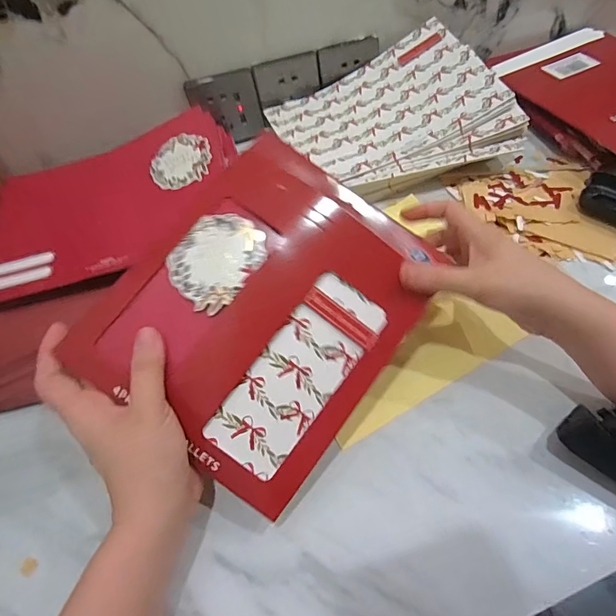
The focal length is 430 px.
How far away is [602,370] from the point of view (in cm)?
28.9

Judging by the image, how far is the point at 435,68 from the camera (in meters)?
0.517

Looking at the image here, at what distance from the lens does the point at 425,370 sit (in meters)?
0.378

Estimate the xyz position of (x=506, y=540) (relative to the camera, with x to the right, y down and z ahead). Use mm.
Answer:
(143, 166, 297)

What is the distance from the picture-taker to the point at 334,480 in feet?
1.102

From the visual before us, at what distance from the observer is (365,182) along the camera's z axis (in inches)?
18.67

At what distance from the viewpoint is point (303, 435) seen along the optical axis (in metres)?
0.310

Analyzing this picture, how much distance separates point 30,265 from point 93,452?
0.855 feet

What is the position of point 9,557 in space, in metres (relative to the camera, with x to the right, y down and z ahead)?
(-0.213, 0.181, 0.344)

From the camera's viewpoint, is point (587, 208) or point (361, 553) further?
point (587, 208)

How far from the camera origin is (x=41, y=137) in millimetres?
540

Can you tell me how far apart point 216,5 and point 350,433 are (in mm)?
482

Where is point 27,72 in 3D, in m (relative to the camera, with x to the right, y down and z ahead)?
(-0.294, -0.252, 0.489)

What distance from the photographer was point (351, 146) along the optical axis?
0.502 meters

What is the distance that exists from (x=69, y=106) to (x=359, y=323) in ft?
1.468

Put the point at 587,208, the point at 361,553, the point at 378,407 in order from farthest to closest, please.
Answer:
1. the point at 587,208
2. the point at 378,407
3. the point at 361,553

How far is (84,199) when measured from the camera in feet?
1.650

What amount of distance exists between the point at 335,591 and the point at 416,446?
0.115 metres

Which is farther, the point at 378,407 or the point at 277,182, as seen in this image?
the point at 378,407

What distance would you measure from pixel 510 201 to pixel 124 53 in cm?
46.4

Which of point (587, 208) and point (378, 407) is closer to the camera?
point (378, 407)

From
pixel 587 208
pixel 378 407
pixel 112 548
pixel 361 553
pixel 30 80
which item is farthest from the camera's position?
pixel 30 80

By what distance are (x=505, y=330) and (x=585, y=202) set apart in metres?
0.194
